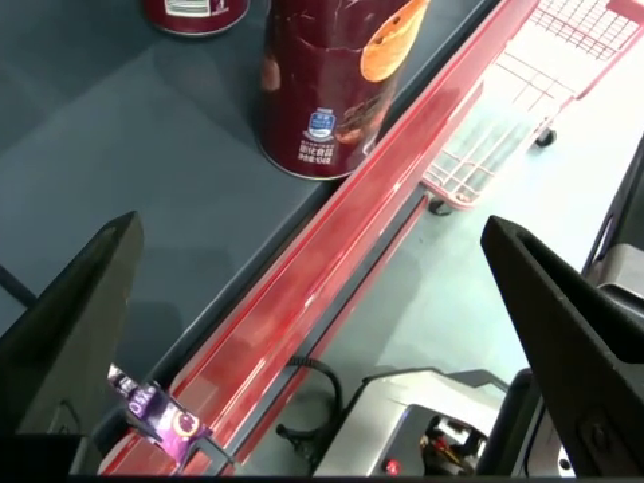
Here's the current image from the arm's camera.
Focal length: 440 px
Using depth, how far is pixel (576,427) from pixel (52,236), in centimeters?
~21.2 centimeters
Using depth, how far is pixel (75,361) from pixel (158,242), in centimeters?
~13.1 centimeters
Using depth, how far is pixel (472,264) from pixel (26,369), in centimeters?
~136.0 centimeters
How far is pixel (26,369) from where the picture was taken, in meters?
Roughly 0.072 meters from the viewpoint.
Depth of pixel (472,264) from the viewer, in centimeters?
Maybe 134.1 centimeters.
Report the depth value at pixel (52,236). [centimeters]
20.0 centimeters from the camera.
